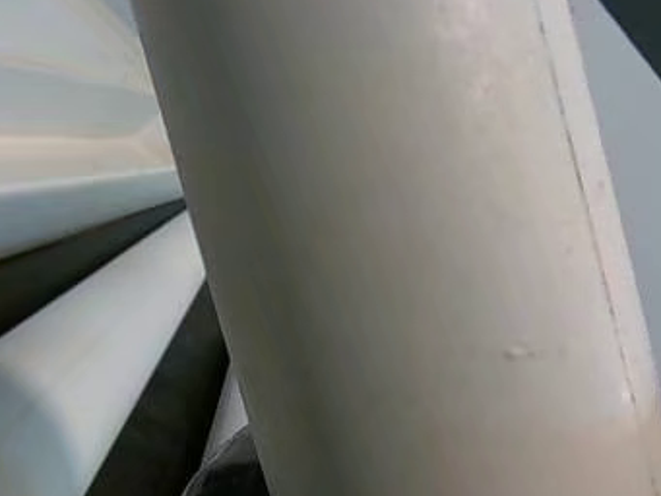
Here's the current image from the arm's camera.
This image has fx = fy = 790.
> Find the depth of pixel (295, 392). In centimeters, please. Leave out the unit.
5.9
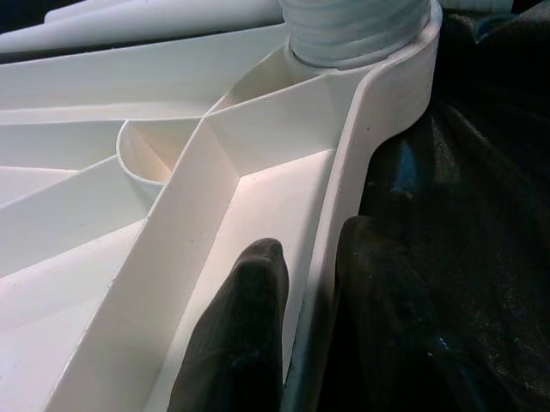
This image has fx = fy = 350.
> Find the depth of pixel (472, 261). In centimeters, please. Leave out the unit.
10.7
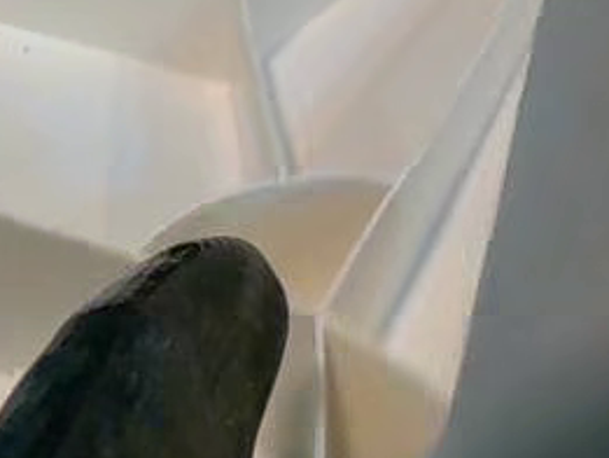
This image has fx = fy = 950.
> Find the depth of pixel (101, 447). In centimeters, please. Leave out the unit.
6.8
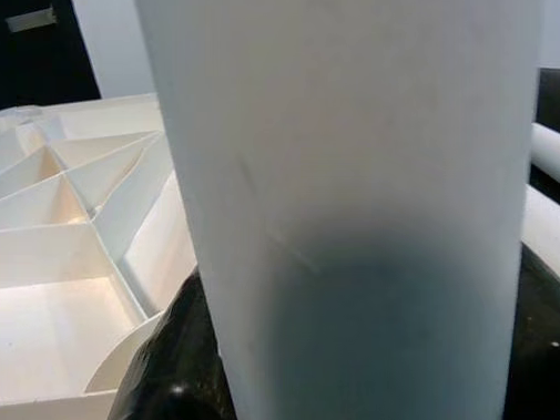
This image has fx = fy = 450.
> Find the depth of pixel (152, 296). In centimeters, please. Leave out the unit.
23.9
